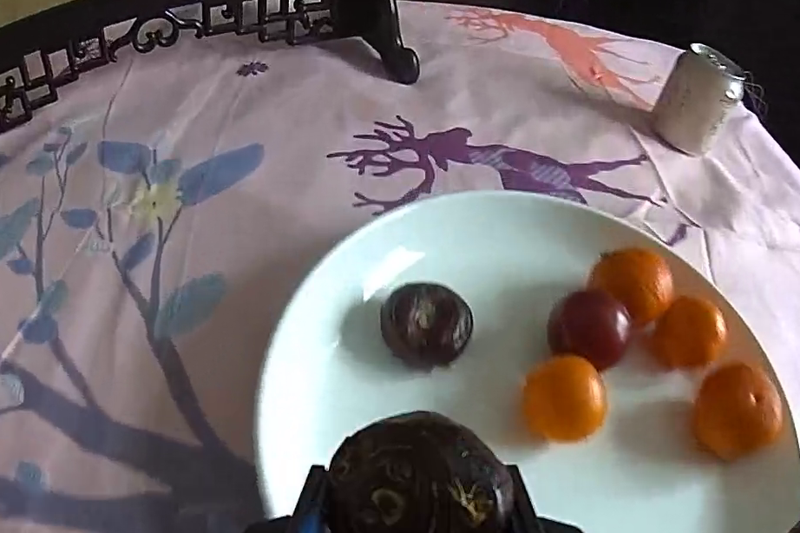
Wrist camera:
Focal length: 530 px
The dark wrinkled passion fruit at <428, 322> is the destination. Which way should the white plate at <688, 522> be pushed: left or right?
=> left
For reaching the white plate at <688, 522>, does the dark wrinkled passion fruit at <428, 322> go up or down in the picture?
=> down
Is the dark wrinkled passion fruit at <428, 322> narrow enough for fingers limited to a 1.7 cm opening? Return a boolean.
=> false
